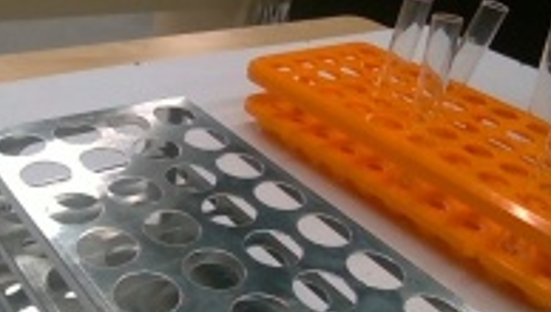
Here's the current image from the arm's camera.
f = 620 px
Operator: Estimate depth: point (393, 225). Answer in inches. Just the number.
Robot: 14.3
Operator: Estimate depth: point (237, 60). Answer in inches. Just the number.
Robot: 22.1
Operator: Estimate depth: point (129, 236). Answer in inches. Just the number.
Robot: 7.3
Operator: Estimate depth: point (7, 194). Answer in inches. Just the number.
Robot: 8.0
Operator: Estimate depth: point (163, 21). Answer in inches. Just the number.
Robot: 89.7
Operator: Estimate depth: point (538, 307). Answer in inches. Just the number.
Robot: 12.7
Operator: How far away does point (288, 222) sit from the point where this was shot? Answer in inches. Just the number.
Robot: 8.4
